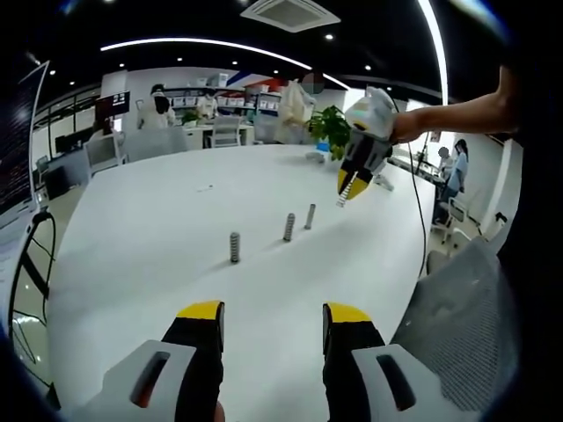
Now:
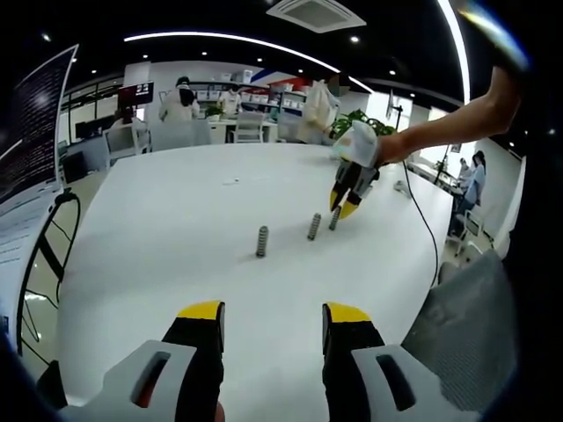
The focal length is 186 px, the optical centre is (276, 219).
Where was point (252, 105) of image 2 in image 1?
[229, 109]
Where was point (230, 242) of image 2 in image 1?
[203, 250]
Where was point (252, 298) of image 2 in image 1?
[228, 306]
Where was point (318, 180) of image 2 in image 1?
[294, 180]
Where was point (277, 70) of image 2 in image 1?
[252, 72]
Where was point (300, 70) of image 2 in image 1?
[275, 71]
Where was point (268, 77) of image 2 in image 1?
[244, 80]
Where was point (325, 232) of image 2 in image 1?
[301, 232]
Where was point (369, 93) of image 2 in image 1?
[346, 90]
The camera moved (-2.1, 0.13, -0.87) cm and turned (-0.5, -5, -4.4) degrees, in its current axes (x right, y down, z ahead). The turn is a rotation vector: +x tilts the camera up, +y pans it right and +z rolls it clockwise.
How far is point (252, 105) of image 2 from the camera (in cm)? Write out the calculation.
Same point in image 1: (229, 109)
Lens distortion: too large to triangulate
Depth by eye ~ 458.4 cm
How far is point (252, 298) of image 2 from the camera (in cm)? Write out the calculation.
Same point in image 1: (228, 306)
Lens distortion: too large to triangulate
Depth by eye ~ 24.2 cm
